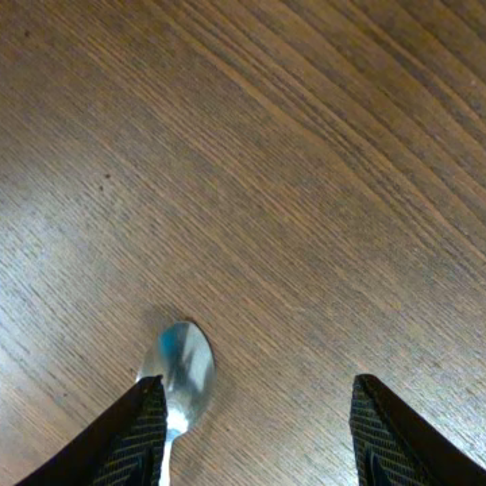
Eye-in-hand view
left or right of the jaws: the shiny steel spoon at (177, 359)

Easy: left.

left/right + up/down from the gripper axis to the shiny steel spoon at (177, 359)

You'd move 3.0 cm left and 3.6 cm down.

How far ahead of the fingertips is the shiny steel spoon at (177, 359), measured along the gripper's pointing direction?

About 5.5 cm, forward only.

